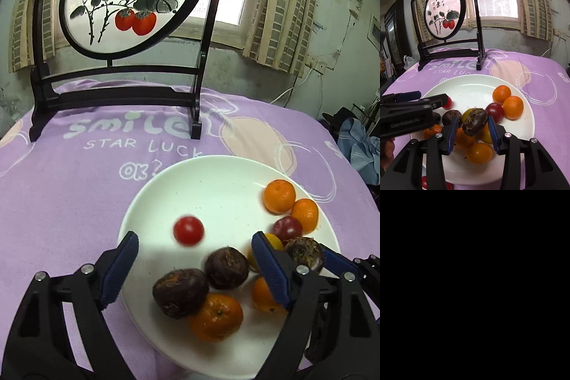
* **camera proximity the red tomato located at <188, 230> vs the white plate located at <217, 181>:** The red tomato
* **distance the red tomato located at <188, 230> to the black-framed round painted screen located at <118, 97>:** 29.1 centimeters
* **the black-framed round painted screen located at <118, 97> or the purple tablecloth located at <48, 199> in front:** The purple tablecloth
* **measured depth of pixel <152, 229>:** 17.4 centimeters
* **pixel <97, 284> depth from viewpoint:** 6.6 centimeters
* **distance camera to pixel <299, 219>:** 18.3 centimeters
